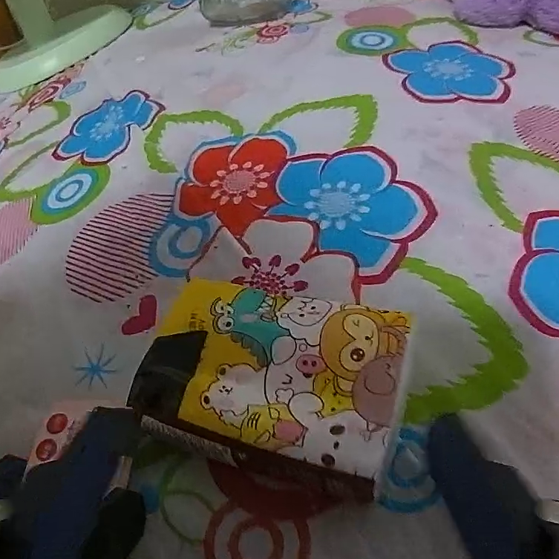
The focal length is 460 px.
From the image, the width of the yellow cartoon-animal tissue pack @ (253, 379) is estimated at 5.0 cm.
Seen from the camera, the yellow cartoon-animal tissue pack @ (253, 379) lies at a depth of 11.8 cm.
